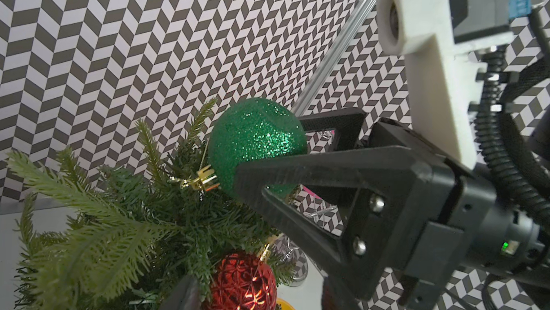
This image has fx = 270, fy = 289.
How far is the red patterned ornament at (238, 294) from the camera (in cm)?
18.5
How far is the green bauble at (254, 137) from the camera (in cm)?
14.5
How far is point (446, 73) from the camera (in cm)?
12.3
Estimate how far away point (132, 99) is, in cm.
51.1
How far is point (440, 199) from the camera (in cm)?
10.5
